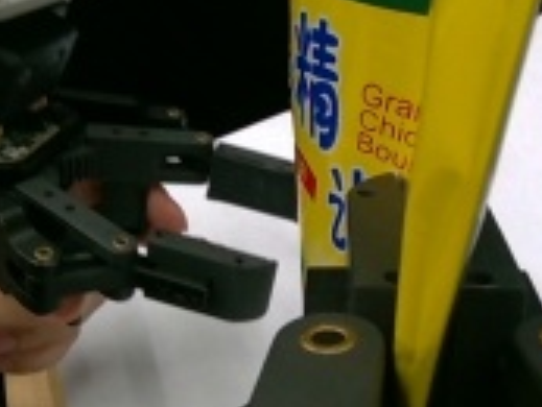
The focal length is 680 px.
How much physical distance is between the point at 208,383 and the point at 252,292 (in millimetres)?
114

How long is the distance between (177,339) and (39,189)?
5.66 inches

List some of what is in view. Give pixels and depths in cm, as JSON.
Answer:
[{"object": "pouch", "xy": [408, 64], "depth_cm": 11.3}]

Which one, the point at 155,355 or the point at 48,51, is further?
the point at 155,355

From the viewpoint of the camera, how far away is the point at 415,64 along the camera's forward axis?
111 millimetres

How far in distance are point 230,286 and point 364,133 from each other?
9.5 centimetres

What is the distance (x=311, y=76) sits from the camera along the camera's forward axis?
148 millimetres

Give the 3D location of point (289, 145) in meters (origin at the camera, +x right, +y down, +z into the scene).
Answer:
(0.015, -0.041, 0.486)

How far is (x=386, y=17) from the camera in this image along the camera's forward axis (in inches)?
4.54

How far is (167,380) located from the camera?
1.064 feet

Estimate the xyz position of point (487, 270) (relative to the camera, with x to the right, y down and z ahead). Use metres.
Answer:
(0.025, 0.008, 0.077)

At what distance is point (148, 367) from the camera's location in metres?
0.33

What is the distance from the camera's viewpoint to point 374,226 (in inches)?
3.80

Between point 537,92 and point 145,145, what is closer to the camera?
point 145,145

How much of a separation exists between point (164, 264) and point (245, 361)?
0.393ft

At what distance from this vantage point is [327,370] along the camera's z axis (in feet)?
0.22

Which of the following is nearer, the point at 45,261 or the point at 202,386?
the point at 45,261

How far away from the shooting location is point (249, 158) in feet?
0.88
